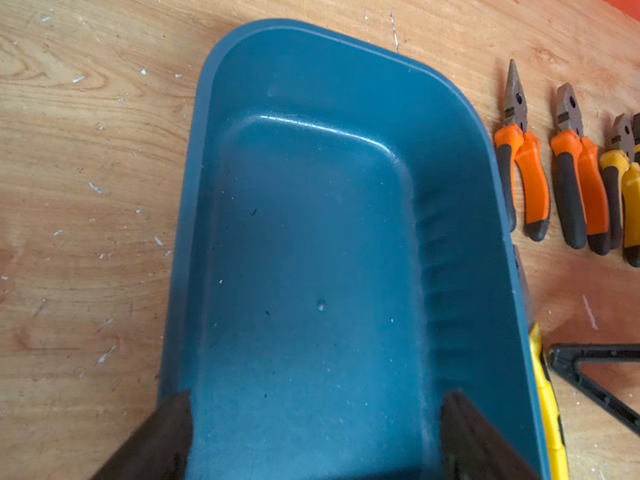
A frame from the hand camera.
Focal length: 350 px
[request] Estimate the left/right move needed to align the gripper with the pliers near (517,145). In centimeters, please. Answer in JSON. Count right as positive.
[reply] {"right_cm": 17.3}
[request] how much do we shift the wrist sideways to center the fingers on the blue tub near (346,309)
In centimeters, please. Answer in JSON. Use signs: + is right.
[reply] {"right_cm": 2.1}
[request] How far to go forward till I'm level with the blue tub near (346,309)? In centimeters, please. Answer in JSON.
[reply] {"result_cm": 9.7}
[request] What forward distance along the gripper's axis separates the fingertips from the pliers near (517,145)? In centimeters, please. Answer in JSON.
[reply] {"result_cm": 22.3}
